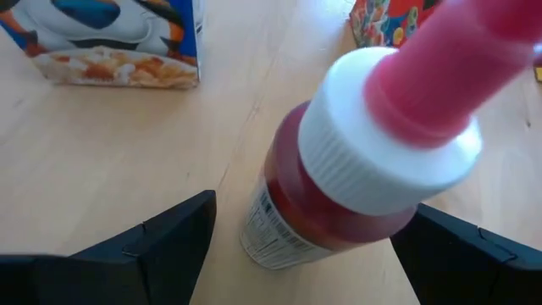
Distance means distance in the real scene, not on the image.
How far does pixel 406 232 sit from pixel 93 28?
0.141m

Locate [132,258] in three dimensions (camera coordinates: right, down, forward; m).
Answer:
(-0.030, 0.022, 0.058)

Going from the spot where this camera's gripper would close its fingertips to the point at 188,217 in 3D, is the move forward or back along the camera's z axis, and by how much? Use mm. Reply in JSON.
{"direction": "back", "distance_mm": 29}

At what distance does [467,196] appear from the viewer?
6.14 inches

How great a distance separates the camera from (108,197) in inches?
4.64

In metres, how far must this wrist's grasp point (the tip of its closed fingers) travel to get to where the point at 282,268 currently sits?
0.031

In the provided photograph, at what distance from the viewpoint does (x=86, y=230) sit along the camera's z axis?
0.363ft

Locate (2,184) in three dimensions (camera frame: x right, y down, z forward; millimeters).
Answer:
(-111, 12, 112)

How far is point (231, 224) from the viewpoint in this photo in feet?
0.404

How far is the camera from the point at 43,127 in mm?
125

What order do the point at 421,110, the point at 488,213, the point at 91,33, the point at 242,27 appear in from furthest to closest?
the point at 242,27 → the point at 488,213 → the point at 91,33 → the point at 421,110

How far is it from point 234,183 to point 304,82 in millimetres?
79

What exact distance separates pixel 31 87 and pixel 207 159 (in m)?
0.093

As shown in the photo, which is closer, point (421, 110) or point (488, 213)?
point (421, 110)

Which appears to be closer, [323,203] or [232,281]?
[323,203]

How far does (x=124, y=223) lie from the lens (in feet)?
0.376

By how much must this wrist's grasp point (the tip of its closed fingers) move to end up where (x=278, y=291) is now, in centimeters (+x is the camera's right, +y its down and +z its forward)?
(-0.8, 3.8, 0.5)

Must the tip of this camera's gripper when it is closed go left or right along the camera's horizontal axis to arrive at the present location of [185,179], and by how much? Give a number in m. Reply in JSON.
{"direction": "left", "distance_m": 0.051}

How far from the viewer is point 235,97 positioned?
15.5 centimetres

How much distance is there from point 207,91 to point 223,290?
10.1cm

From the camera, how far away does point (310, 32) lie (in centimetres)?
19.1

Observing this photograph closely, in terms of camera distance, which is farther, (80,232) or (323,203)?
(80,232)

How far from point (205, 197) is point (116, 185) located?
0.051 metres

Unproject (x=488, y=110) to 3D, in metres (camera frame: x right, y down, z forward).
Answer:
(0.153, -0.032, 0.193)

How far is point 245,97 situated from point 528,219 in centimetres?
17.9

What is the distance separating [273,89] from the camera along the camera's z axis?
16.2 centimetres

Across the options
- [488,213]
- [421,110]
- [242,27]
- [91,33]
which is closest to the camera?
[421,110]
